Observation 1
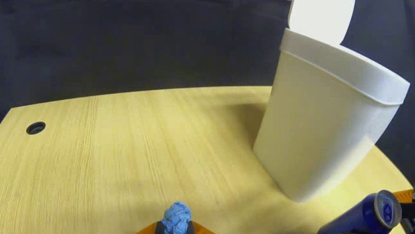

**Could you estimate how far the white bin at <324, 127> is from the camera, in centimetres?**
About 28.6 cm.

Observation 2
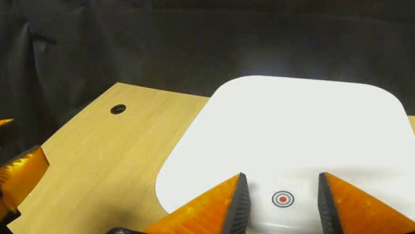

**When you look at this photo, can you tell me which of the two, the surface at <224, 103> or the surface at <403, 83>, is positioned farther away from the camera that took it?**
The surface at <403, 83>.

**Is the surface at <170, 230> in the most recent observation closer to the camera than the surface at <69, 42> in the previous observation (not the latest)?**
Yes.

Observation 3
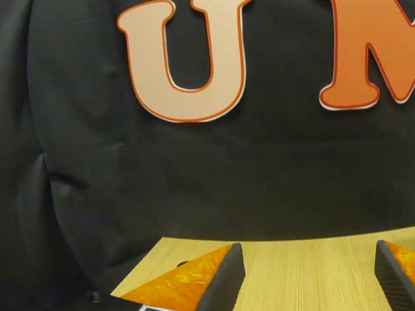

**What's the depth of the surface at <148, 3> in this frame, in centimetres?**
About 47.5 cm.

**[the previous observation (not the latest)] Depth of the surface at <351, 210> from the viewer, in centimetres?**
About 9.8 cm.

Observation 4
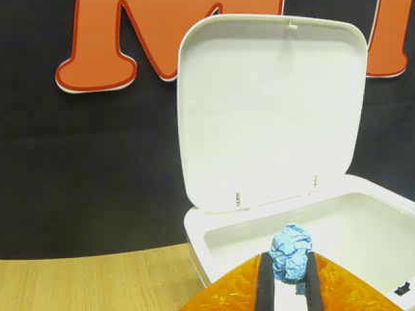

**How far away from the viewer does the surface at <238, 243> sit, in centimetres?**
About 30.4 cm.

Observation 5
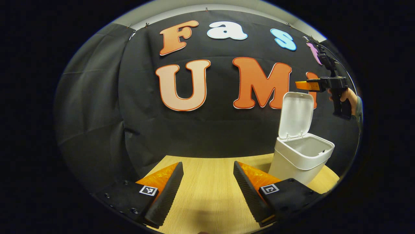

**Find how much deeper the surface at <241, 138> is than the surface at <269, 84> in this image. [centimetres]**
About 12.0 cm.

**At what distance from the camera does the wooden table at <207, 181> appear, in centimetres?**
About 46.2 cm.

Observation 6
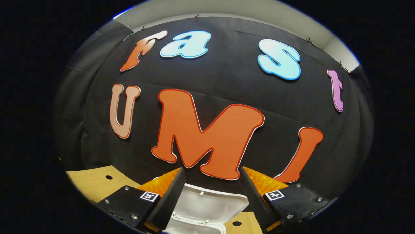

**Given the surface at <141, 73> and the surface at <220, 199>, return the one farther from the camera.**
The surface at <141, 73>.

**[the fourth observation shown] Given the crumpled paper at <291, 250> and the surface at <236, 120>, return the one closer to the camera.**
The crumpled paper at <291, 250>.

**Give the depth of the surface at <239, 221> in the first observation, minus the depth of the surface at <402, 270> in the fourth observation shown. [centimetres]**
7.5 cm.

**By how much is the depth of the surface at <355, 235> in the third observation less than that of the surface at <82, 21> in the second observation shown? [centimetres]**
10.7 cm.

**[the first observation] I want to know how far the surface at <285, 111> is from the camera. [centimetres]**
About 36.6 cm.

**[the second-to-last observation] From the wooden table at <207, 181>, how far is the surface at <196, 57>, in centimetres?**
About 74.7 cm.

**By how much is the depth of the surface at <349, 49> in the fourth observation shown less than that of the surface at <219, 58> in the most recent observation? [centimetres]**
6.8 cm.

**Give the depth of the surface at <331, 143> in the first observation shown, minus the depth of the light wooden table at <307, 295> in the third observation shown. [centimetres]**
-20.1 cm.

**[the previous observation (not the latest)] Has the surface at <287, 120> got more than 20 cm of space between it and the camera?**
Yes.

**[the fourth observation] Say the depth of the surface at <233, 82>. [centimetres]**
About 25.0 cm.

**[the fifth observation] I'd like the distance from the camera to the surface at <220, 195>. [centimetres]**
About 36.0 cm.

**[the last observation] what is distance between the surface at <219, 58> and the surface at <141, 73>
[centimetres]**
About 34.0 cm.

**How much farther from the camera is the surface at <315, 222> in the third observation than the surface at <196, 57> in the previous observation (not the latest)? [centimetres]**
14.1 cm.

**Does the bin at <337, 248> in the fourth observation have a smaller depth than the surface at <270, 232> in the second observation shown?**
No.

